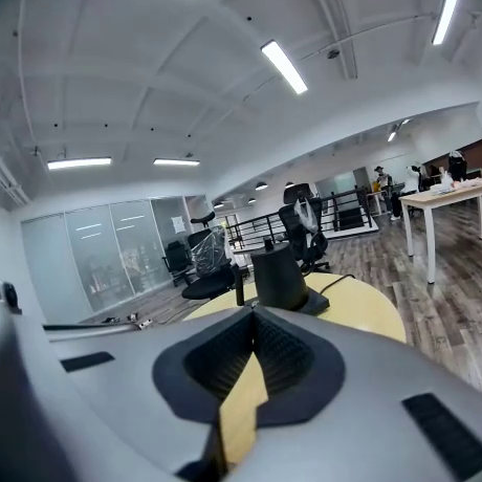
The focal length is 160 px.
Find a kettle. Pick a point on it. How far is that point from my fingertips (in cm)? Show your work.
Where the fingertips would meet: at (241, 303), depth ≈ 10.7 cm
Kettle: at (277, 275), depth ≈ 36.0 cm
Forward = object depth − fingertip depth = 36.0 − 10.7 = 25.3 cm
Right of the fingertips ≈ 6.8 cm
Down from the fingertips ≈ 5.5 cm
Total distance = √(forward² + right² + down²) = √(25.3² + 6.8² + 5.5²) = 26.8 cm
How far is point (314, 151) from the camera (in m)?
3.398
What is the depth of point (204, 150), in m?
4.757
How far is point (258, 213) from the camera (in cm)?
627.8
